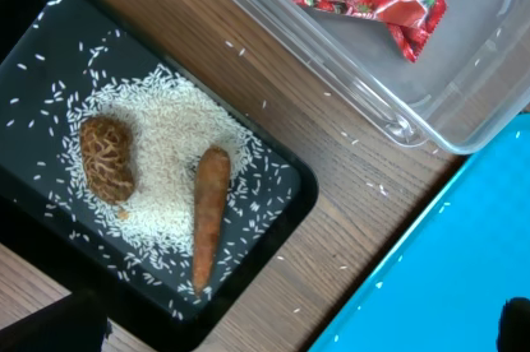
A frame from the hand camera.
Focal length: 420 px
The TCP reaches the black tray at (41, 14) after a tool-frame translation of two hundred one millimetres to the left, thirty-eight millimetres up and two hundred sixty-five millimetres forward.
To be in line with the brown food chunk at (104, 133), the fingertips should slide one hundred forty-eight millimetres to the left.
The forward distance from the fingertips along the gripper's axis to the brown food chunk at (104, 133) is two hundred seventeen millimetres.
